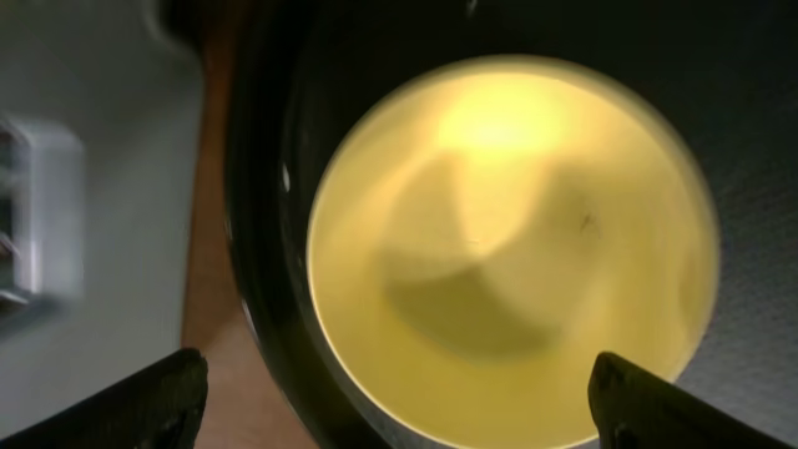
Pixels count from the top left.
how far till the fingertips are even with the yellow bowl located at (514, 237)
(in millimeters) Something like 81 millimeters.
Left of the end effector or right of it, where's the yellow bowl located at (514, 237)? Right, as far as I can tell.
